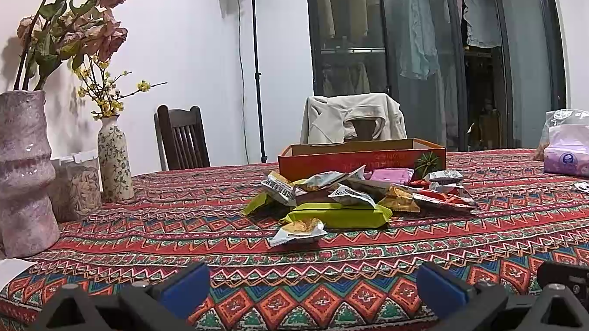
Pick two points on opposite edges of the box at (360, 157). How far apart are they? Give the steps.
Real span ~ 32.5 cm
Opposite edges: (278, 163), (445, 151)
Span in pixels = sqrt((445 - 278)**2 + (163 - 151)**2) = 167 px
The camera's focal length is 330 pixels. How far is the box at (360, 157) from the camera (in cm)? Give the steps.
Depth = focal length * real span / span in pixels = 330 * 32.5 / 167 = 64.2 cm
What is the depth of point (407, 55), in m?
2.603
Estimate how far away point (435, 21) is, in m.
2.484
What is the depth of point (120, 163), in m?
0.614
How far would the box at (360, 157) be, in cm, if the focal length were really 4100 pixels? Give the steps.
Depth = focal length * real span / span in pixels = 4100 * 32.5 / 167 = 797.9 cm
